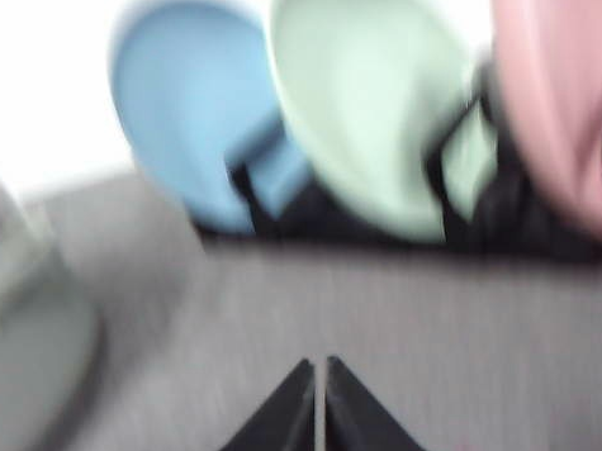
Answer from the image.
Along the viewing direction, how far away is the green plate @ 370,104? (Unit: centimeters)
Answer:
39.7 centimeters
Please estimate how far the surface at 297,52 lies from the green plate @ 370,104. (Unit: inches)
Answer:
2.5 inches
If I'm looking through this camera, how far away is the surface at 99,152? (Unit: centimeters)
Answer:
83.5 centimeters
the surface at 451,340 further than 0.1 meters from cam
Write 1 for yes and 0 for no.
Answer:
1
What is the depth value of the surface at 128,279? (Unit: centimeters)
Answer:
48.3 centimeters
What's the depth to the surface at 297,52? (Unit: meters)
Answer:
0.370 meters
